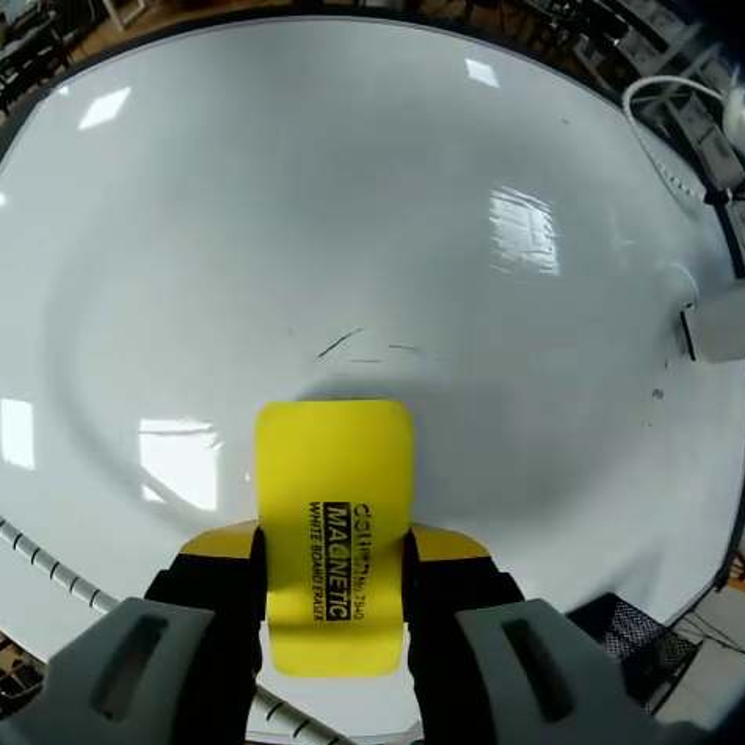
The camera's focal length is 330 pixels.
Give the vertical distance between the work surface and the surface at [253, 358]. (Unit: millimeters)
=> 0
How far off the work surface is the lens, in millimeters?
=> 137
